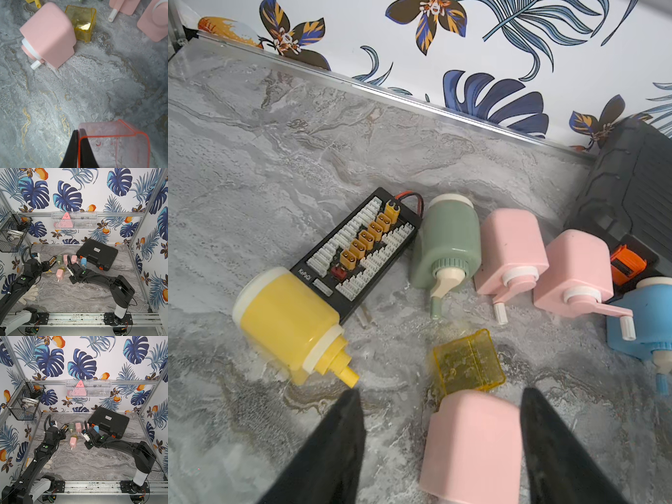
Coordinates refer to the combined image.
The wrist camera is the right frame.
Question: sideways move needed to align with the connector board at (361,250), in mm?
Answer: From here, 83 mm to the left.

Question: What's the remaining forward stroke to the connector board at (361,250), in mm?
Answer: I'd say 220 mm.

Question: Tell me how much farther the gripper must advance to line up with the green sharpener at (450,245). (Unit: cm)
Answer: Around 18.9 cm to go.

